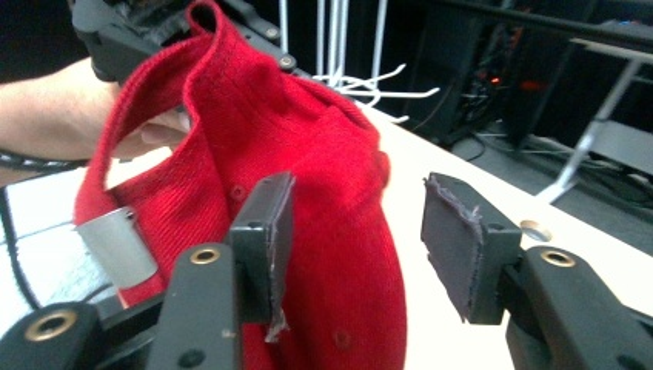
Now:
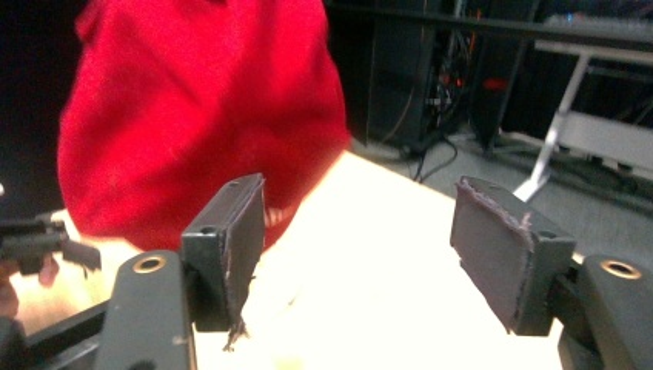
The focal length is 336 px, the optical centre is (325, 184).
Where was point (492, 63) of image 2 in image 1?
[533, 64]
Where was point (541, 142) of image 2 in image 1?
[572, 148]
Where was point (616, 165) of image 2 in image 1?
[646, 179]
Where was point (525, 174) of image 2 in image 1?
[552, 178]
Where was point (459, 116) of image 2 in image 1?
[492, 113]
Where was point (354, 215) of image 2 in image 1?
[412, 183]
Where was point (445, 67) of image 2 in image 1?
[485, 62]
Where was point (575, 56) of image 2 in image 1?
[622, 63]
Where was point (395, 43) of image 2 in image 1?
[440, 33]
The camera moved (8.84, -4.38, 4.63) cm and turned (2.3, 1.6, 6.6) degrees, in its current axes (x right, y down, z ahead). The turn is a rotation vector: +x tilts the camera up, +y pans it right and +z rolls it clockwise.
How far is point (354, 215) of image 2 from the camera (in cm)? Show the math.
Same point in image 1: (412, 183)
Lens distortion: small
With the camera's turn undone = (412, 183) rotated by (-2.3, -1.6, -6.6) degrees = (402, 187)
Parallax in x = 402 - 354 = 48 px
Pixels from centre = 402 - 325 = 77 px
Depth = (focal length × move right - pixels from centre × move ahead) / parallax = (336 × 8.84 - 77 × 4.63) / 48 = (2970.24 - 356.51) / 48 = 2613.73 / 48 = 54.5 cm
